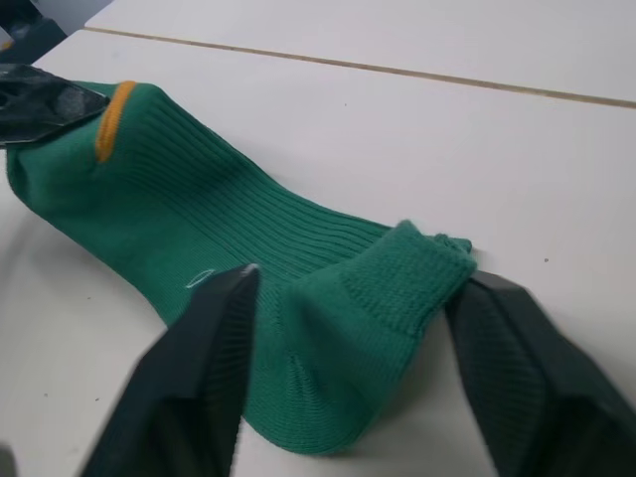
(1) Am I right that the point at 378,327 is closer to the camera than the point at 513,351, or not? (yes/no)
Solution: No
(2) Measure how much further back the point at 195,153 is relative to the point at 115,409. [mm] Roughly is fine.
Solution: Around 107 millimeters
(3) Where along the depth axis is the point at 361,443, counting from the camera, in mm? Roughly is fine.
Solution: Around 109 millimeters
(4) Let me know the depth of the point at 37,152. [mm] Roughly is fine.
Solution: Around 166 millimeters
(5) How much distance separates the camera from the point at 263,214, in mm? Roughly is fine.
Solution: Around 170 millimeters
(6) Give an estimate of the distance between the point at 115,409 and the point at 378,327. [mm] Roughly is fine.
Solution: Around 56 millimeters
